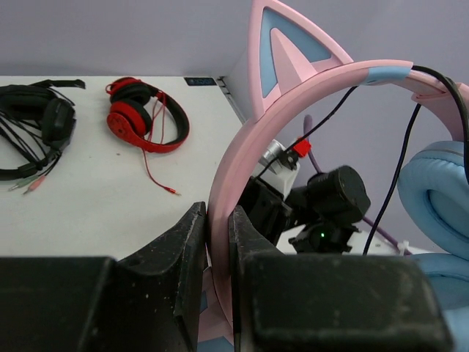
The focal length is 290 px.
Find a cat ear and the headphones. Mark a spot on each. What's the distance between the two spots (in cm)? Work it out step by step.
Cat ear: pixel (289, 49), depth ≈ 12.5 cm
Headphones: pixel (129, 121), depth ≈ 57.3 cm
Offset in the image plane ≈ 23.3 cm
Depth offset = 57.3 - 12.5 = 44.8 cm
Distance = sqrt(offset in the image plane^2 + depth offset^2) = sqrt(23.3^2 + 44.8^2) = 50.5 cm
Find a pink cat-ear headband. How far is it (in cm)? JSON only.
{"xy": [298, 66], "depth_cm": 12.6}
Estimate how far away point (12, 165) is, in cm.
48.5
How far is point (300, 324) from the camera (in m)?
0.030
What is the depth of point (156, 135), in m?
0.672
